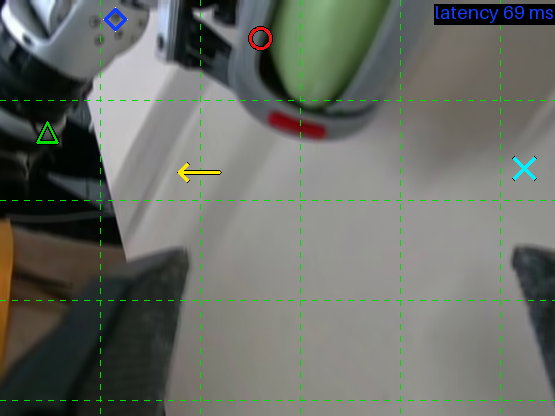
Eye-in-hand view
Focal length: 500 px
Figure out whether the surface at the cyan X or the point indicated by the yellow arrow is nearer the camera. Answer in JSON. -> {"value": "surface at the cyan X"}
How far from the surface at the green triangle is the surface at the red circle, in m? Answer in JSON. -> {"value_m": 0.231}
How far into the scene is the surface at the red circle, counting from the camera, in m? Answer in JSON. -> {"value_m": 0.128}
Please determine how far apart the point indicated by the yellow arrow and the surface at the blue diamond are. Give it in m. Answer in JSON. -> {"value_m": 0.113}
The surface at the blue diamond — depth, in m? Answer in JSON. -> {"value_m": 0.276}
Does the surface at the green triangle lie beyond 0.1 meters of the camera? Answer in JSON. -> {"value": true}
